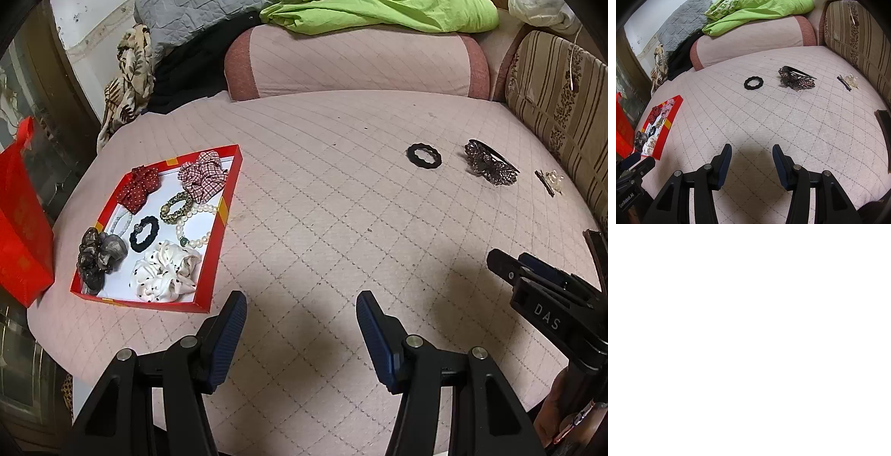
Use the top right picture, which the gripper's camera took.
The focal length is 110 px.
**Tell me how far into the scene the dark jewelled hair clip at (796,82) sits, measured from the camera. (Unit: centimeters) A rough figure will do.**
~22 centimeters

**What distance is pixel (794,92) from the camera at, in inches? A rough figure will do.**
~9 inches

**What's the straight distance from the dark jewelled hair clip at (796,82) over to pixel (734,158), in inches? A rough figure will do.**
~8 inches

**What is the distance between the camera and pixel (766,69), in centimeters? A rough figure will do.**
~32 centimeters

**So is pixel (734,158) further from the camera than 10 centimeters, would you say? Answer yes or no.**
Yes

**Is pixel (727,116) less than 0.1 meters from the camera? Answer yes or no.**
No

